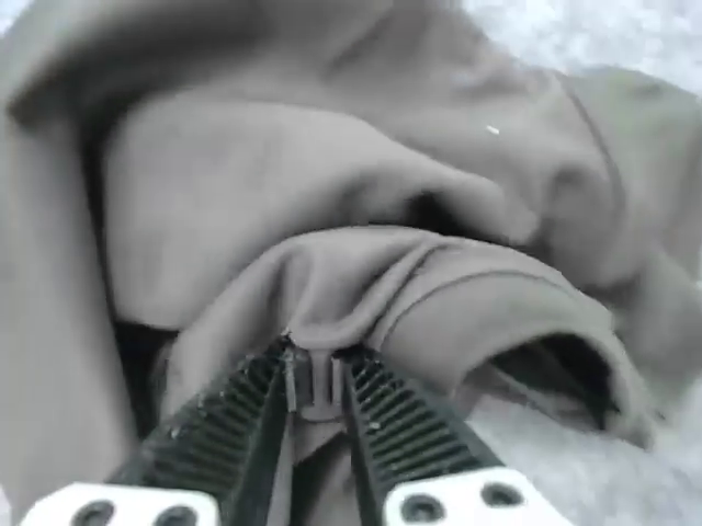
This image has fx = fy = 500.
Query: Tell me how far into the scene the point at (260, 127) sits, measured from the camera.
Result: ~0.149 m
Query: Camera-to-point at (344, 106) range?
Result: ~0.156 m
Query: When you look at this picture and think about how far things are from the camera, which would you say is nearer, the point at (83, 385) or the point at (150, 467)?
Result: the point at (150, 467)
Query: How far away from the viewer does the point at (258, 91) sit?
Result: ~0.154 m
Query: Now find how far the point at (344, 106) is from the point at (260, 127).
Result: ~0.027 m
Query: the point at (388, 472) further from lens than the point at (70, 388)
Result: no
